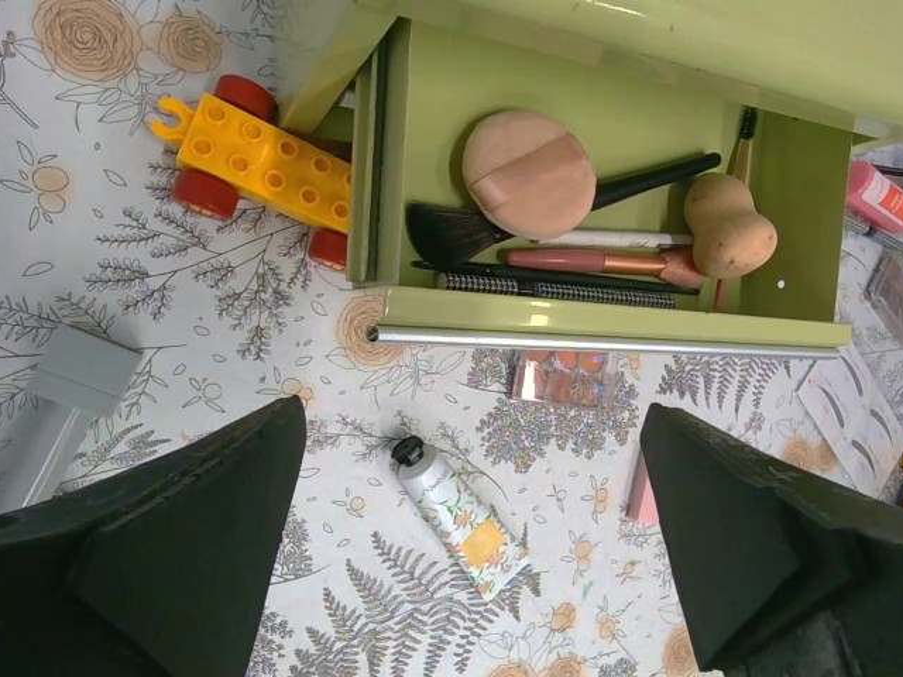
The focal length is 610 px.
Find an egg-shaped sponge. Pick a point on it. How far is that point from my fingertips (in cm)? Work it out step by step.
Where the fingertips would meet: pixel (473, 421), depth ≈ 14.9 cm
Egg-shaped sponge: pixel (727, 226), depth ≈ 28.6 cm
Ahead = object depth - fingertip depth = 28.6 - 14.9 = 13.7 cm
Right of the fingertips ≈ 11.8 cm
Down from the fingertips ≈ -7.5 cm
Total distance = sqrt(ahead^2 + right^2 + down^2) = sqrt(13.7^2 + 11.8^2 + (-7.5)^2) = 19.6 cm
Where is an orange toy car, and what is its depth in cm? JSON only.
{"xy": [263, 162], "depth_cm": 27.0}
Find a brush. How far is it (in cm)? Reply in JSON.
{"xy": [446, 233], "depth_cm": 24.5}
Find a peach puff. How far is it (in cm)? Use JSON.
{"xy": [528, 171], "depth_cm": 25.0}
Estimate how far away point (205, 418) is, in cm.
28.8
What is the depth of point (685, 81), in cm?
22.1
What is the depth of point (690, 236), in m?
0.31
